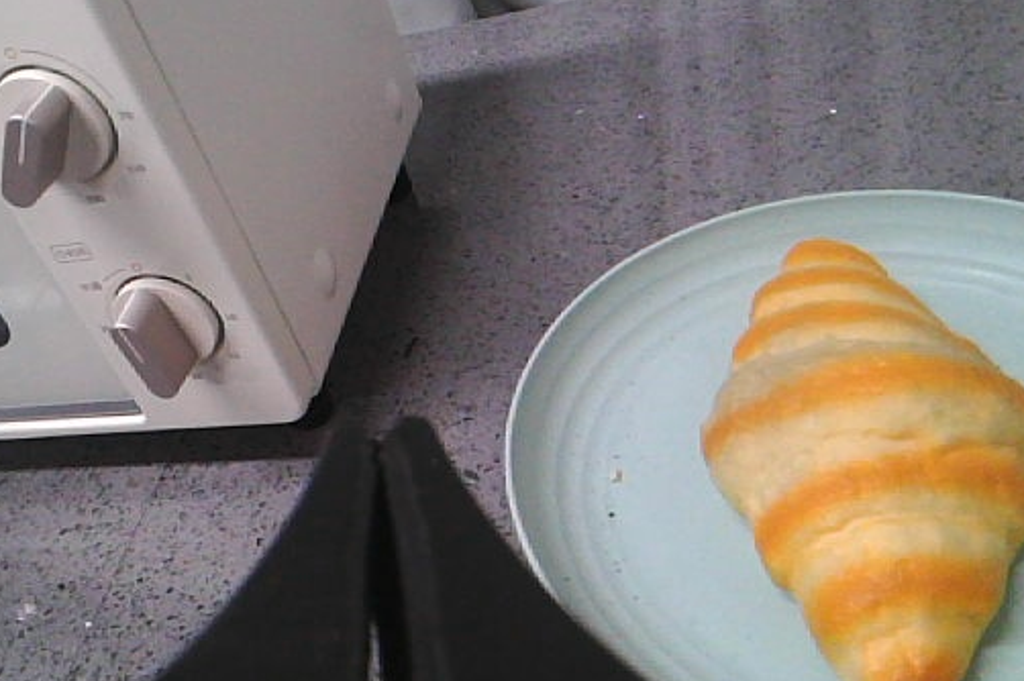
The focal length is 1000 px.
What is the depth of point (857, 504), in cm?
23.5
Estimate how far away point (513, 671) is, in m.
0.067
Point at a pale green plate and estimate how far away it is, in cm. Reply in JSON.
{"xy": [643, 474], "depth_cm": 30.6}
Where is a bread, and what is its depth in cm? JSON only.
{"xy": [872, 465], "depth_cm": 23.8}
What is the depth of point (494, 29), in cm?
61.0
